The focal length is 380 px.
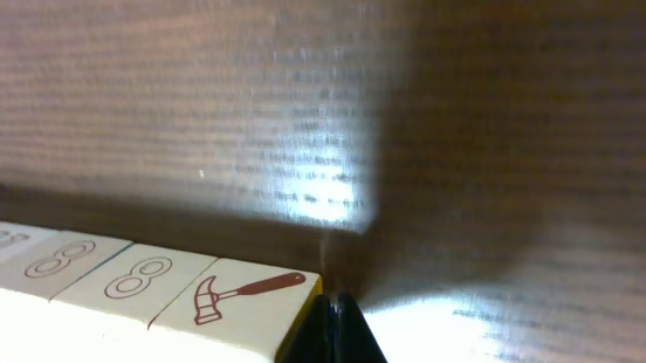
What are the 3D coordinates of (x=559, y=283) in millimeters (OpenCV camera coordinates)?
(50, 22, 79)

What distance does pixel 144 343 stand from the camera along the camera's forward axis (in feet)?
0.271

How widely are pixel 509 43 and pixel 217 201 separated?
0.075m

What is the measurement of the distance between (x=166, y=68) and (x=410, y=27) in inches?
2.27

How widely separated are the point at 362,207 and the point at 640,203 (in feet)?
0.175

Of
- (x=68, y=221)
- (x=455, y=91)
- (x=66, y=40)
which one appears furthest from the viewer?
(x=68, y=221)

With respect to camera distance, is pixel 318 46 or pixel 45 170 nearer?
pixel 318 46

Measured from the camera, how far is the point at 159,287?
0.304 ft

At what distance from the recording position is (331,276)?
0.097 meters

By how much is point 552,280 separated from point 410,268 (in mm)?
30

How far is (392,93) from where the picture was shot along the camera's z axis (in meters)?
0.077

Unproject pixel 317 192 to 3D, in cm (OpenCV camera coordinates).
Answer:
(-0.1, 0.3, 9.0)

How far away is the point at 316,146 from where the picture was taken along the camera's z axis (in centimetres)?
8.6

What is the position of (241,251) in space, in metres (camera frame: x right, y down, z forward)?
(-0.022, 0.019, 0.103)

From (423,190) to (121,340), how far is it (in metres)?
0.075

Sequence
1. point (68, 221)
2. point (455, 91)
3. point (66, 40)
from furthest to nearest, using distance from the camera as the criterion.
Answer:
1. point (68, 221)
2. point (66, 40)
3. point (455, 91)

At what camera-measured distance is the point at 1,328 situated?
0.098m

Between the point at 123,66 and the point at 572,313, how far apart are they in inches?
4.70

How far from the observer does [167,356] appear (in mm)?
82

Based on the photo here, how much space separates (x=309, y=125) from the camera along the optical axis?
8.5cm

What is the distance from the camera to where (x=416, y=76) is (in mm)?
74
